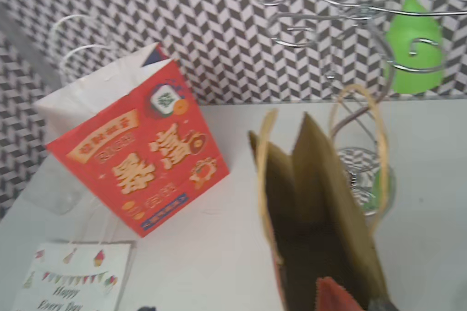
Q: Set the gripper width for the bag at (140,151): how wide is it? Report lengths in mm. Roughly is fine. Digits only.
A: 215
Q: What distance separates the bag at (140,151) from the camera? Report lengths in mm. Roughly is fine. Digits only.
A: 507
